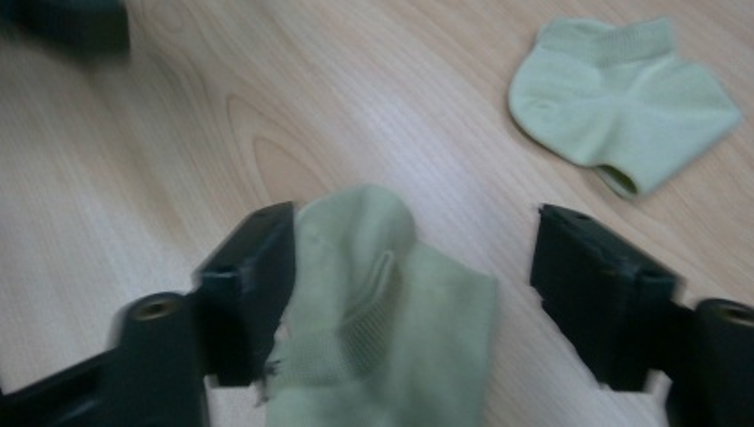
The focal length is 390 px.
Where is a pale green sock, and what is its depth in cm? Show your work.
Position in the image: (625, 107)
Edge pixels: (551, 23), (676, 172)
Size in the image = √((676 - 551)² + (172 - 23)²) = 194 px
True size ≈ 9.7 cm
Distance = focal length × true size / size in the image = 390 × 9.7 / 194 = 19.5 cm
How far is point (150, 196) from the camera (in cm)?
16.8
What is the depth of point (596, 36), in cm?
20.0
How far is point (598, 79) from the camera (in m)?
0.19
